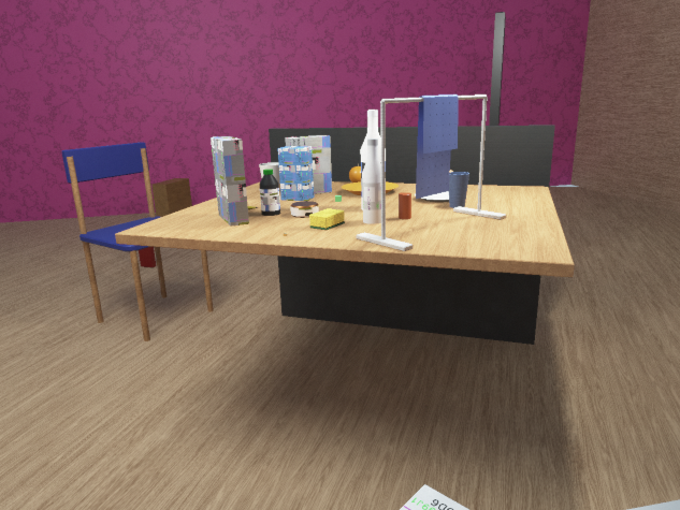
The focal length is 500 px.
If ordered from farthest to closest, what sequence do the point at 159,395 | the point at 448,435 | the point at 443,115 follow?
the point at 159,395 > the point at 448,435 > the point at 443,115

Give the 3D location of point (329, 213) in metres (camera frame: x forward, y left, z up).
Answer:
(1.386, 0.030, 0.116)

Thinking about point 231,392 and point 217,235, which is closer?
point 217,235

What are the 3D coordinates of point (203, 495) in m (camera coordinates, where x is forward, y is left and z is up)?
(1.393, 0.378, -0.666)

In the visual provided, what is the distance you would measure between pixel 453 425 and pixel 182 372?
3.557ft

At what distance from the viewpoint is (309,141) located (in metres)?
1.802

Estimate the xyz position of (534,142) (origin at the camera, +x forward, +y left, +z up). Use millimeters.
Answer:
(1923, -743, 432)

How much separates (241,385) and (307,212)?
2.644 ft

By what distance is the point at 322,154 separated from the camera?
6.022 ft

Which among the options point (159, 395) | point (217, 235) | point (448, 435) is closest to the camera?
point (217, 235)

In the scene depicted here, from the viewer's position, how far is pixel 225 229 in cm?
140.3

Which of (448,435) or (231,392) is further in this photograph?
(231,392)

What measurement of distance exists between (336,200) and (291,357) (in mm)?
765

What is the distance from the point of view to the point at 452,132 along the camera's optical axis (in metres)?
1.293

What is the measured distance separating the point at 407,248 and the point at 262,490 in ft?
2.649

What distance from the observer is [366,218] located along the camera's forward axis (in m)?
1.409

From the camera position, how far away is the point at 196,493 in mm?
1401

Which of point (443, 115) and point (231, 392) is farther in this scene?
point (231, 392)

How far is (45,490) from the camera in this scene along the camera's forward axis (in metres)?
1.431

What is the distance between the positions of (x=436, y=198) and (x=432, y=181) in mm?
404

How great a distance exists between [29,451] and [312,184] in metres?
1.257

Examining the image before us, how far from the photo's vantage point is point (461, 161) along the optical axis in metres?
2.029

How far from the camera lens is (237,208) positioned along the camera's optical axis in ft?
4.681
